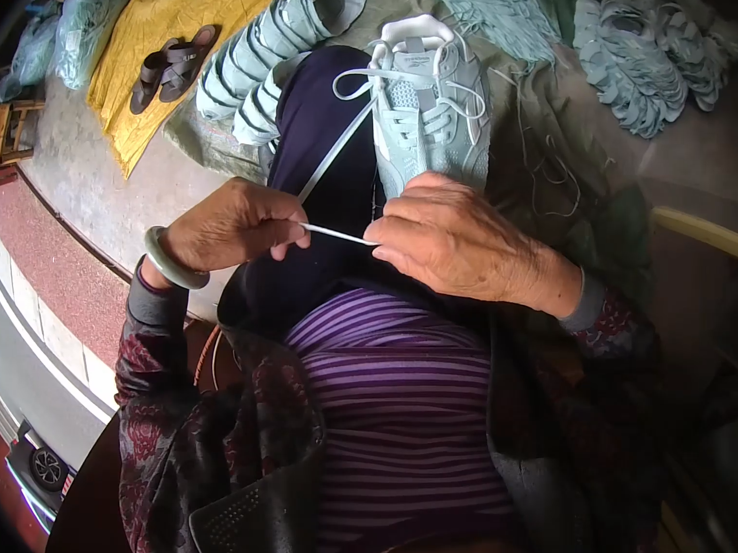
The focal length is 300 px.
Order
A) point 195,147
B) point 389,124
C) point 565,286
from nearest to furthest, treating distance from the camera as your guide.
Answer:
point 565,286 < point 389,124 < point 195,147

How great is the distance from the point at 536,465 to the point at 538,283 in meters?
0.133

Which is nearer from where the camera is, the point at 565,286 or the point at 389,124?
the point at 565,286

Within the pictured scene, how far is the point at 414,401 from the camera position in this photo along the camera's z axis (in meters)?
0.219

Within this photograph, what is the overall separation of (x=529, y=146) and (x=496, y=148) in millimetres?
110

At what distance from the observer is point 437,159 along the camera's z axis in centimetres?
24.9

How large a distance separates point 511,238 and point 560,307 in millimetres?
73

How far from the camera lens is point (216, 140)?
2.102 ft

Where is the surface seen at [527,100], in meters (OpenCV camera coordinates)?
(0.395, -0.455, 0.583)

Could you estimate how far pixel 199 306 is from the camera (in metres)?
0.818

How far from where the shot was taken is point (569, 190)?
685mm

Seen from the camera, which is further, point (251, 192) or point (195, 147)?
point (195, 147)

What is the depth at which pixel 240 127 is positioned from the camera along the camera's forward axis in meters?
0.543

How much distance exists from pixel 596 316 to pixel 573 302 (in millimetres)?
35

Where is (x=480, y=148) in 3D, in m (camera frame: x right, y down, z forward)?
(0.109, -0.128, 0.262)

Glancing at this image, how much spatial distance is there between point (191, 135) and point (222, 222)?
0.646 metres

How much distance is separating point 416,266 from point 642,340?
0.829 feet

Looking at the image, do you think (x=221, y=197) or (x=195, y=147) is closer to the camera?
(x=221, y=197)

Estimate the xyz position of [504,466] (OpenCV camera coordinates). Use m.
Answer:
(0.083, 0.122, 0.146)

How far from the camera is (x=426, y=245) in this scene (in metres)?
0.195

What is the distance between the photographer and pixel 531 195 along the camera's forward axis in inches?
27.88

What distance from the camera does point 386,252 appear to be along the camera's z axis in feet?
0.786

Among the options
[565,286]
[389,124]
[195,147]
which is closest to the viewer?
[565,286]
